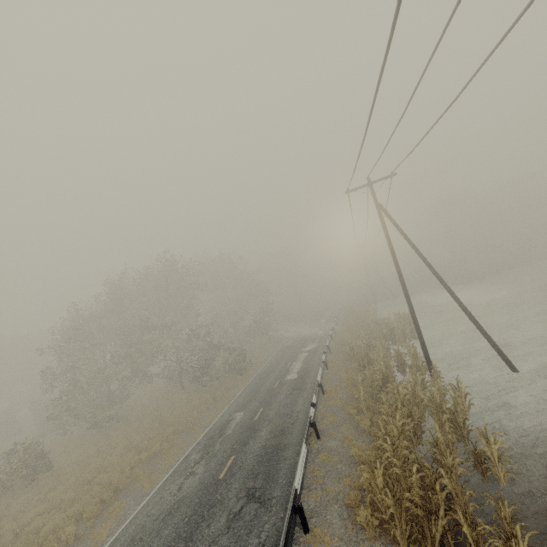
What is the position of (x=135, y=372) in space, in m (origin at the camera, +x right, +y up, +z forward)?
(-13.32, -9.53, 26.39)

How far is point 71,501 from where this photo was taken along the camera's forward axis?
48.0 feet

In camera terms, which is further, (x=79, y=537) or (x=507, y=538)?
(x=79, y=537)

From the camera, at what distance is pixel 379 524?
796cm

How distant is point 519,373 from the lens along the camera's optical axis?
14.1 metres

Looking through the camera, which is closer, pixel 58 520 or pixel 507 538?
pixel 507 538

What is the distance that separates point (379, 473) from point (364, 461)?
2.62 meters

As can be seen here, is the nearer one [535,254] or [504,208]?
[535,254]

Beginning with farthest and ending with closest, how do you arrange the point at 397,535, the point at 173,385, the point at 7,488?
1. the point at 173,385
2. the point at 7,488
3. the point at 397,535

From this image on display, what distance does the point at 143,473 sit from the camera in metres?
14.9

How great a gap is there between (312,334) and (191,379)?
18891 millimetres

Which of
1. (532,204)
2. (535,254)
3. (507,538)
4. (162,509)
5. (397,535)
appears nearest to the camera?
(507,538)

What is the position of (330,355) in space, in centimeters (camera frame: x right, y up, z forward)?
(567, -814, 2728)

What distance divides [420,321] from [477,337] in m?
10.4

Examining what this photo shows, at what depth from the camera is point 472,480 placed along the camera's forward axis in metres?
8.74

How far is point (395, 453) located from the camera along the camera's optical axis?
892 cm

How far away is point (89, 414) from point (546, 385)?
32.1 meters

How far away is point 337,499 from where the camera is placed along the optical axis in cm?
931

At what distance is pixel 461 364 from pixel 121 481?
816 inches
